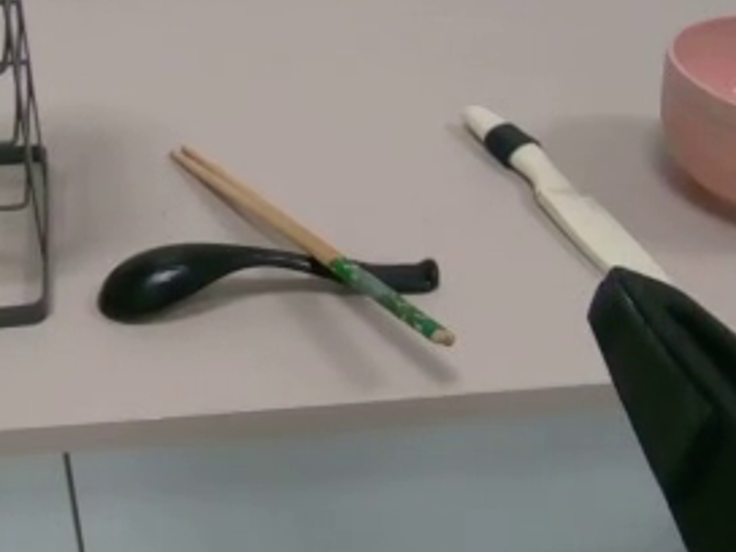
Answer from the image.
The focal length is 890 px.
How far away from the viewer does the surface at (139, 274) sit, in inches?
15.4 inches or so.
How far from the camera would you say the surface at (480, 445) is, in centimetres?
42.1 centimetres, roughly.
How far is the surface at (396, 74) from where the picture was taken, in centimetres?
Close to 64.0 centimetres.
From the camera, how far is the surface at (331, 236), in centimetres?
Its depth is about 47.1 centimetres.
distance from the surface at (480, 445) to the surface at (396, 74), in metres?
roughly 0.310 metres
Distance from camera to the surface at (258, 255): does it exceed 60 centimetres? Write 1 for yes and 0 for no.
0
